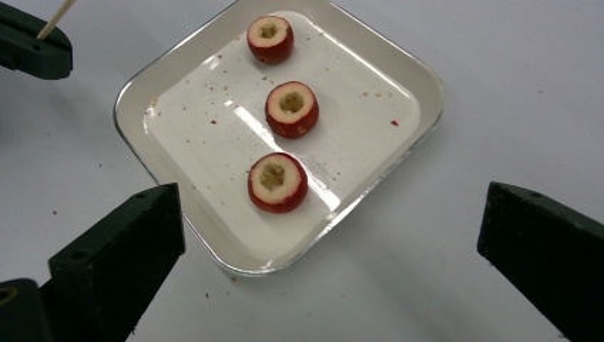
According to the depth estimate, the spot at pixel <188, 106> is 19.7 cm from the camera.
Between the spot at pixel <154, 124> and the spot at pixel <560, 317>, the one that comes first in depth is the spot at pixel <560, 317>.
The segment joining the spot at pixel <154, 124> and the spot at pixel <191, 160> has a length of 3.8 cm.
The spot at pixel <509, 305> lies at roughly 14.0 cm from the camera.
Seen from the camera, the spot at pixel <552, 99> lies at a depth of 17.5 cm.
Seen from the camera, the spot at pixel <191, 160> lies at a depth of 18.2 cm.
